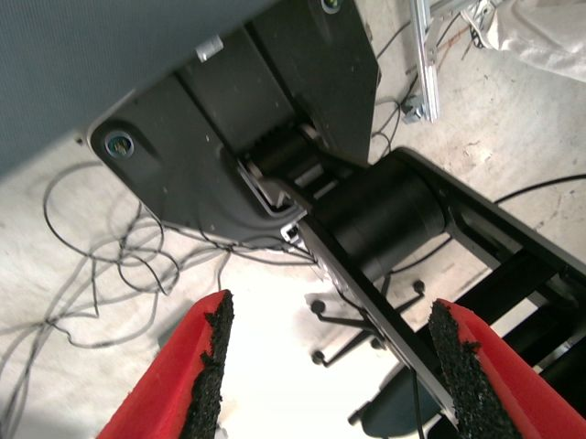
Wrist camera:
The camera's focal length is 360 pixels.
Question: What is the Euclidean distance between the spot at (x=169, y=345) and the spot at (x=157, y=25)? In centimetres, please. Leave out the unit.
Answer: 10.1

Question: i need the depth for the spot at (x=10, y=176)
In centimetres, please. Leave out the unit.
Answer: 11.9

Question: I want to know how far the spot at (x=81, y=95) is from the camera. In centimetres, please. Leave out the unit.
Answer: 11.5

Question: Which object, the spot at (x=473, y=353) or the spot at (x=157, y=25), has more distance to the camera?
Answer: spot at (x=157, y=25)

